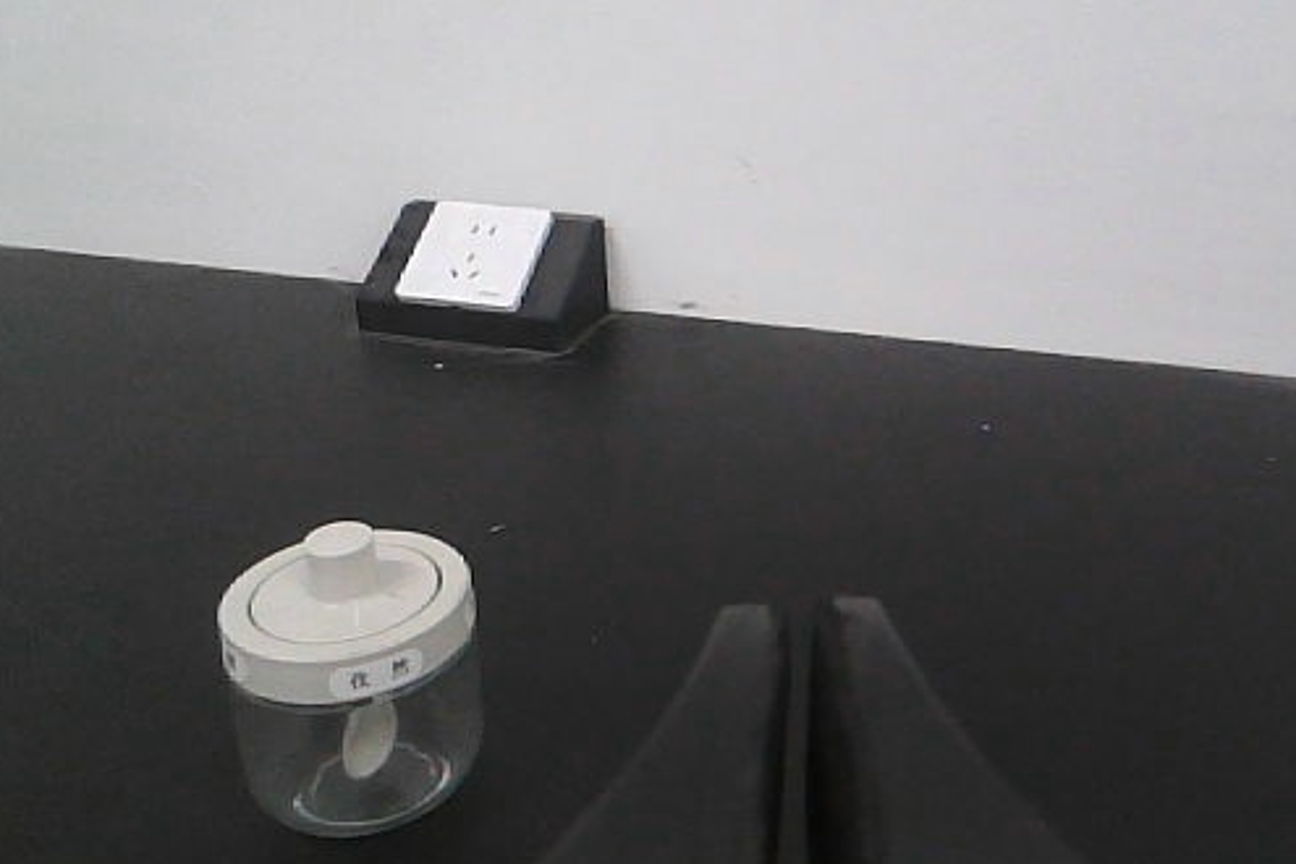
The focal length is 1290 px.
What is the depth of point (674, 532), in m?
0.633
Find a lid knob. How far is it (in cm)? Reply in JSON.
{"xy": [341, 561], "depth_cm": 42.2}
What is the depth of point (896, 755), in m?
0.089
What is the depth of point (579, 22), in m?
0.848
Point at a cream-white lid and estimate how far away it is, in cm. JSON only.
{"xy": [341, 619], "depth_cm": 42.0}
